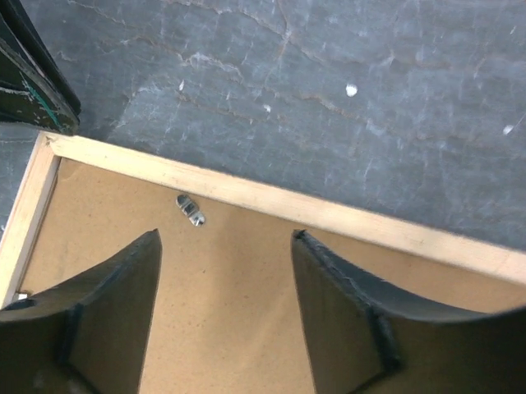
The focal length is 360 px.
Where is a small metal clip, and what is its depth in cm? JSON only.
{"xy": [188, 207], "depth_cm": 21.7}
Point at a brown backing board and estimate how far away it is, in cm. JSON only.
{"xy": [227, 348], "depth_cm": 20.7}
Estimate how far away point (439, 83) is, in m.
0.227
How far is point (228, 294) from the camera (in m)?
0.209
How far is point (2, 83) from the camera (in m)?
0.175
